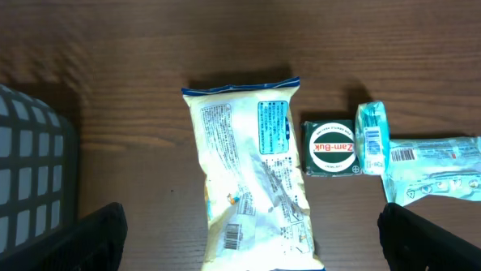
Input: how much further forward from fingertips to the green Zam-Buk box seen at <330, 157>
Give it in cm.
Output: 18.0 centimeters.
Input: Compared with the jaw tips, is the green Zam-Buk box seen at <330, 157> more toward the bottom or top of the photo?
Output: Top.
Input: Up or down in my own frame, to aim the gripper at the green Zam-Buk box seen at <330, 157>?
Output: Down.
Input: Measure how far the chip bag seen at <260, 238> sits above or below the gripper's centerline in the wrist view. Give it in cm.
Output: 15.1 centimeters down.
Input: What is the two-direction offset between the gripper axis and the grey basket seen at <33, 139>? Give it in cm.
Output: 19.4 centimeters left / 4.2 centimeters down.
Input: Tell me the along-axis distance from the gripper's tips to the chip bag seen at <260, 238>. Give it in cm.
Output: 12.1 centimeters.
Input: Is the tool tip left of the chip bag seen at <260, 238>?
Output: Yes.
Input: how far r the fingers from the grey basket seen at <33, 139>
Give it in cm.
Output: 23.9 centimeters.
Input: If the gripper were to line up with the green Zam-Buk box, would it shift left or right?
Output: Right.
